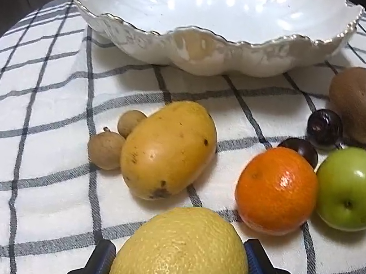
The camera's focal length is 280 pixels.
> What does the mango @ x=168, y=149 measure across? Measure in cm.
6.3 cm
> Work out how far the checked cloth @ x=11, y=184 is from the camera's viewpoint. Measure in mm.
177 mm
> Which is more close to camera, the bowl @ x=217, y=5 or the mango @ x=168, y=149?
The mango
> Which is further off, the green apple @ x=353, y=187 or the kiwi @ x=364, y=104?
The kiwi
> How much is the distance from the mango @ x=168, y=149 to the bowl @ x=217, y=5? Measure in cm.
24.9 cm
